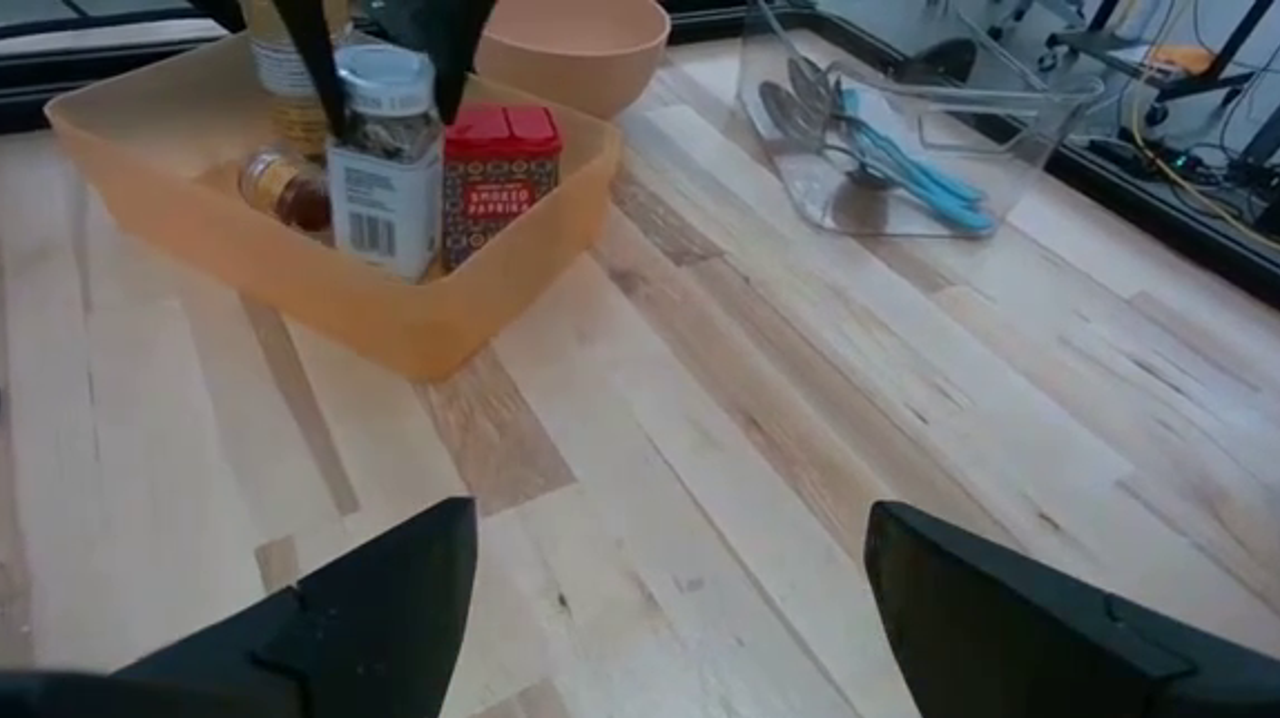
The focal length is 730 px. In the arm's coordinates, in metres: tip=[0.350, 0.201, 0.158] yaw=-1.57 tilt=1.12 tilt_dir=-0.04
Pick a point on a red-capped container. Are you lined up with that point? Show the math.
Red-capped container: at (505, 141)
Where the gripper would land, going straight down: below the image
Gap right in the image ≈ -0.056 m
Gap up in the image ≈ 0.287 m
Image right, in the arm's axes = (cos(yaw), sin(yaw)) = (cos(-1.57), sin(-1.57)) = (0.001, -1.000)
Image up, in the arm's axes = (-sin(yaw), cos(yaw)) = (1.000, 0.001)
Move = gap right × image right + gap up × image up = -0.056 × (0.001, -1.000) + 0.287 × (1.000, 0.001) = (0.287, 0.056) m
Goal = tip + move = (0.350, 0.201) + (0.287, 0.056) = (0.637, 0.257) m
Length of the move = √(0.287² + 0.056²) = 0.292 m
Lined up (within 0.02 m)? 0.292 ≥ 0.02, so no
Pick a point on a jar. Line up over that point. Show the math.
Jar: at (386, 159)
Where the gripper would land, going straight down: below the image
Gap right in the image ≈ -0.103 m
Gap up in the image ≈ 0.238 m
Image right, in the arm's axes = (cos(yaw), sin(yaw)) = (cos(-1.57), sin(-1.57)) = (0.001, -1.000)
Image up, in the arm's axes = (-sin(yaw), cos(yaw)) = (1.000, 0.001)
Move = gap right × image right + gap up × image up = -0.103 × (0.001, -1.000) + 0.238 × (1.000, 0.001) = (0.238, 0.103) m
Goal = tip + move = (0.350, 0.201) + (0.238, 0.103) = (0.588, 0.304) m
Length of the move = √(0.238² + 0.103²) = 0.259 m
Lined up already (within 0.02 m)? 0.259 ≥ 0.02, so no
